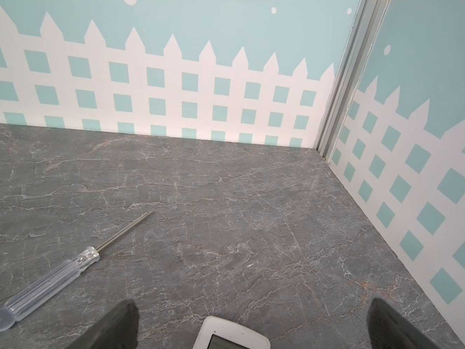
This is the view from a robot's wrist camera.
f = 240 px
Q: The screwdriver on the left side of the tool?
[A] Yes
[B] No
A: [A] Yes
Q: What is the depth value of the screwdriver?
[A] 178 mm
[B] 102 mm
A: [A] 178 mm
